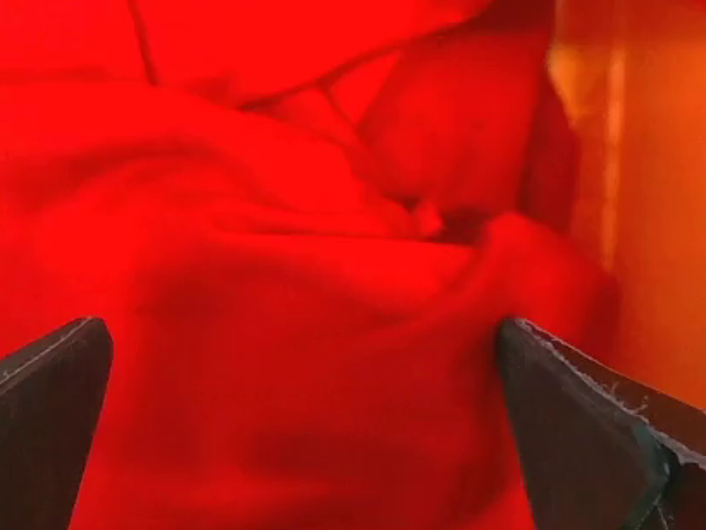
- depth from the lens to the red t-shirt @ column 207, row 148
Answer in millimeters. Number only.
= 157
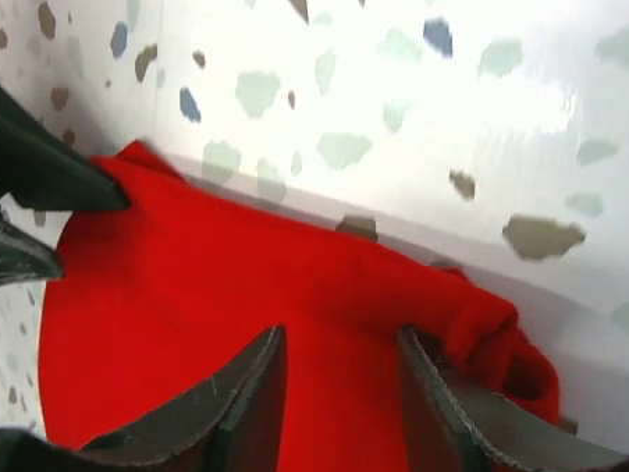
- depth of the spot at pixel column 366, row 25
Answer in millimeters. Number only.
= 158
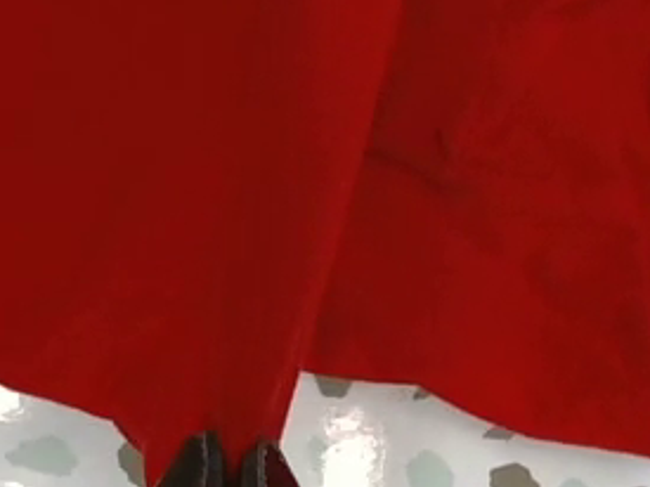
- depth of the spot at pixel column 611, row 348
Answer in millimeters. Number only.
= 287
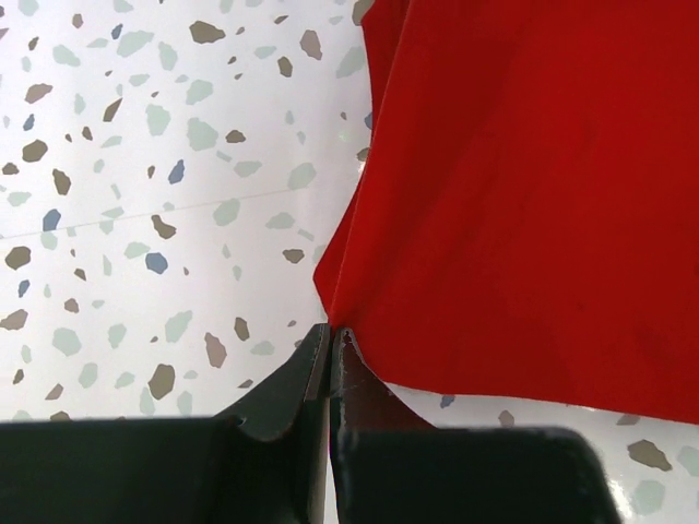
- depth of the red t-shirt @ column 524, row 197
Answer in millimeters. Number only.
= 210
